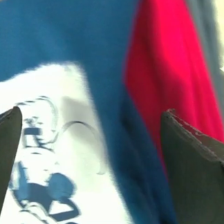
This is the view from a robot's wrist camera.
Question: Ignoring left-right and up-down, how far ahead of the fingers along the tool axis is the blue shirt at (54,49)? Roughly is fine.
Answer: 51 mm

Question: What's the sideways correction so the jaws line up with the blue shirt at (54,49)? Roughly is fine.
Answer: left by 26 mm

